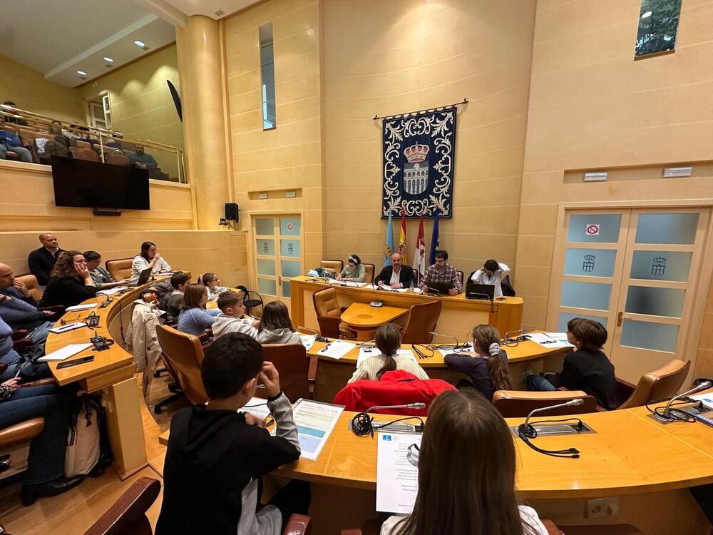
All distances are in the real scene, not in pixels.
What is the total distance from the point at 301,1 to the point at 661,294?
26.0 ft

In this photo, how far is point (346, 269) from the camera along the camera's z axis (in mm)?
5375

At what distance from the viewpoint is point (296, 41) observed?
5.95m

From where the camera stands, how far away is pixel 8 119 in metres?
4.91

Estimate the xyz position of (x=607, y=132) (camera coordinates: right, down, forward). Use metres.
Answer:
(3.30, -1.78, 3.75)

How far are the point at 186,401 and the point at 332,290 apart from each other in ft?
7.03

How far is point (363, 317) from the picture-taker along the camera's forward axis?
3777 millimetres

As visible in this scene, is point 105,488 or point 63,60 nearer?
point 105,488

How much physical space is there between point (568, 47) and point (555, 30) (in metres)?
0.31

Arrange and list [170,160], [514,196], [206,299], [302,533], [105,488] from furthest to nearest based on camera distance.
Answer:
[170,160] > [514,196] > [206,299] > [105,488] > [302,533]

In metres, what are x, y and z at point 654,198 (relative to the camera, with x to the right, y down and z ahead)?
(3.77, -0.87, 3.61)

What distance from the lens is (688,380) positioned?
367 centimetres

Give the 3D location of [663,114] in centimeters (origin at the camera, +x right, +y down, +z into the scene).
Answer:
(371, -185, 344)

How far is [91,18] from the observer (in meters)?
6.71

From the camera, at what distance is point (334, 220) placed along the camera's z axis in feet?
20.6

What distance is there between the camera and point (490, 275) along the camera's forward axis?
403 cm

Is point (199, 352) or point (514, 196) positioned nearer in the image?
point (199, 352)

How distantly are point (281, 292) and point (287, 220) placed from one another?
1.78 m

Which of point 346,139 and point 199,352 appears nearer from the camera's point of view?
point 199,352

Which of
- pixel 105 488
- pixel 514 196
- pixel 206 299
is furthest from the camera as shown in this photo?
pixel 514 196

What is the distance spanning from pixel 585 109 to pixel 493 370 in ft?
13.0

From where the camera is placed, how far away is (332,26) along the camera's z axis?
5.71 metres

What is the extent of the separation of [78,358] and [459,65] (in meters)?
6.34
